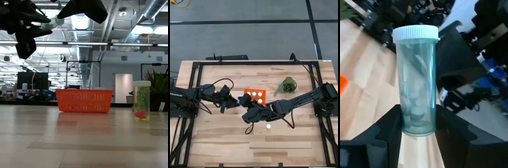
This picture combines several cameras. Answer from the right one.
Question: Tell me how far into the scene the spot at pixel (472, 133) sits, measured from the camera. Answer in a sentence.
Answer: From the lens, the spot at pixel (472, 133) is about 2.6 inches away.

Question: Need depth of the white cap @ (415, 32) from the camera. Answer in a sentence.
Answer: Relative to the camera, the white cap @ (415, 32) sits at a depth of 3.1 inches.

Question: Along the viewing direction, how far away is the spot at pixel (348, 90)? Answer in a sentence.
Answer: From the viewpoint of this photo, the spot at pixel (348, 90) is 12.9 inches away.

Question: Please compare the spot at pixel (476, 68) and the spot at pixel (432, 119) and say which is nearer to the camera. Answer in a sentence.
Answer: Between the spot at pixel (432, 119) and the spot at pixel (476, 68), the nearer to the camera turns out to be the spot at pixel (432, 119).

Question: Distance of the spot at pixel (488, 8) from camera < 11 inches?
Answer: Yes

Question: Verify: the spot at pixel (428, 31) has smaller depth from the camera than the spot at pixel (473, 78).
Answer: Yes

